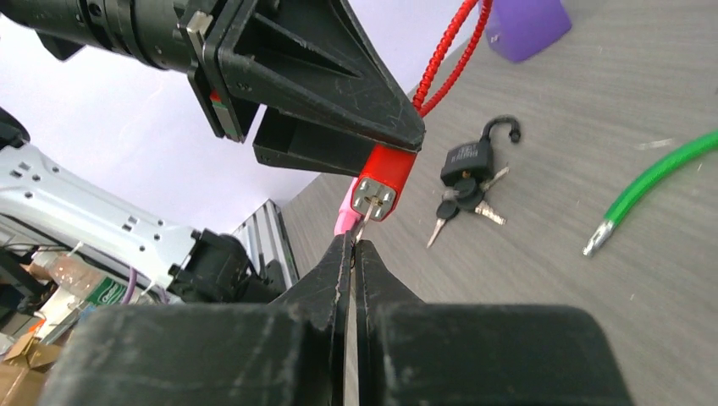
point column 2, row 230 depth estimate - 60.3 cm.
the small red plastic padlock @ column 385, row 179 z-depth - 14.6 cm.
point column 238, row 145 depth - 69.8 cm.
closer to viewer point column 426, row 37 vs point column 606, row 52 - Point column 606, row 52.
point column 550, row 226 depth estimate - 32.7 cm.
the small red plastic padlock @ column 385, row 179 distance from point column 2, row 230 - 76.0 cm.
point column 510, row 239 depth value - 34.5 cm.
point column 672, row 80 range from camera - 34.3 cm.
